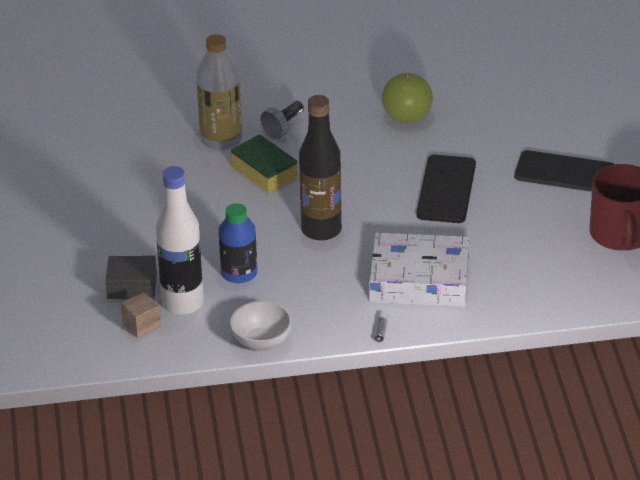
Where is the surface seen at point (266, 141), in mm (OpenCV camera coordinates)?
(-81, -149, 3698)

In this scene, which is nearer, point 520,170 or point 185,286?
point 185,286

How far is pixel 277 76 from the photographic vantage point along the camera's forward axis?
3884 mm

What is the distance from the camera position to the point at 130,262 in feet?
11.43

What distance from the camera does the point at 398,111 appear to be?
3744 millimetres

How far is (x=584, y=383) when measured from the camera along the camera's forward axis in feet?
14.30

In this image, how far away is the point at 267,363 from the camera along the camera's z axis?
3.37m

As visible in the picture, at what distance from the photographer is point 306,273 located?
3511 millimetres

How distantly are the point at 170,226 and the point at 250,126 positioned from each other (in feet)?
1.53

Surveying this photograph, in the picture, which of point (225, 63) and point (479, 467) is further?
point (479, 467)

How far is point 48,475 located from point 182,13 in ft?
2.74

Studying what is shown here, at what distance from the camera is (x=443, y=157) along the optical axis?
3.70 meters

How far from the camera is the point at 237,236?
135.66 inches

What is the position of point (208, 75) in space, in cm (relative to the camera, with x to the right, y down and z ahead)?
(-16.7, -24.7, 365.9)

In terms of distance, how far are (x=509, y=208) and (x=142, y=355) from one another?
0.61 metres

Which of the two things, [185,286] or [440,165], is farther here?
[440,165]

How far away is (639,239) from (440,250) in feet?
0.97
